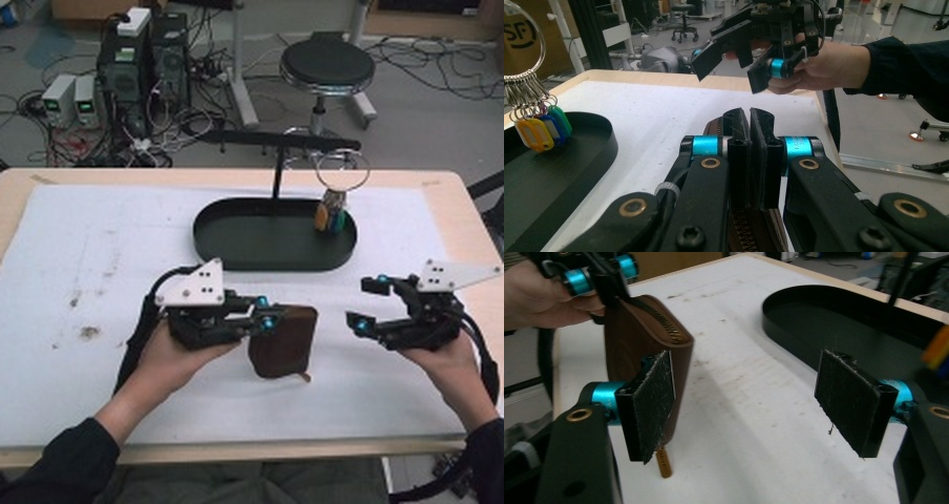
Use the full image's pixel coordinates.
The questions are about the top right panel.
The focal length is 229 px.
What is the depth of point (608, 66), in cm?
124.0
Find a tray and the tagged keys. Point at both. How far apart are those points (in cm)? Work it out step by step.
Tray: at (583, 157), depth: about 29.8 cm
Tagged keys: at (541, 128), depth: about 27.9 cm
Gap across the image: about 5.6 cm
Depth gap = 29.8 - 27.9 = 1.9 cm
Distance = sqrt(gap across the image^2 + depth gap^2) = sqrt(5.6^2 + 1.9^2) = 5.9 cm
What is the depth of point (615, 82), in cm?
50.2
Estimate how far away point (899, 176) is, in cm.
124.9
